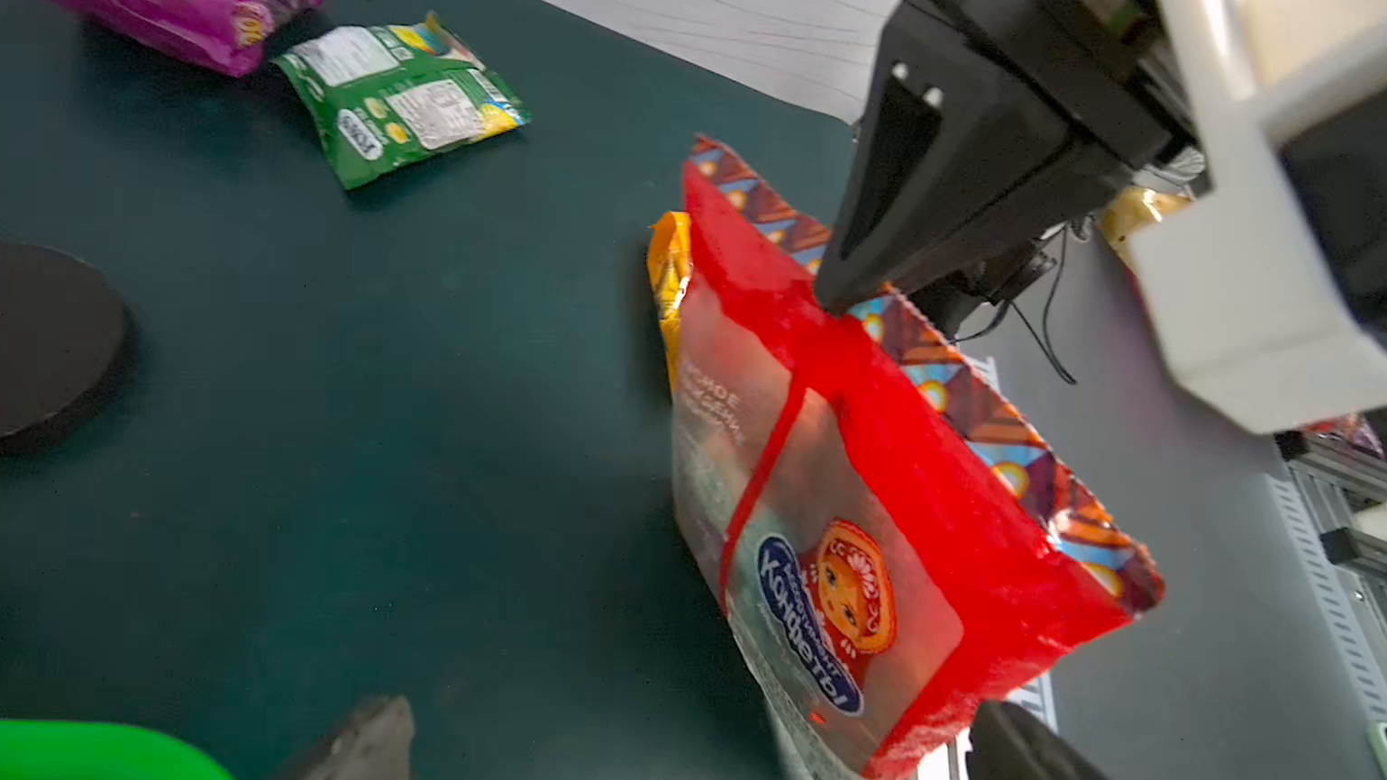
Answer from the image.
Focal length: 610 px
**Question:** Camera-to-green bag near x=403, y=97 range?
a: 33 inches b: 18 inches c: 112 inches d: 61 inches
**Answer:** b: 18 inches

**Question:** Edge to edge, how wide is the green bag near x=403, y=97?
a: 6 inches b: 3 inches
**Answer:** a: 6 inches

**Question:** So how far away from us is the red candy bag near x=913, y=558 in this picture?
a: 5 inches b: 8 inches
**Answer:** b: 8 inches

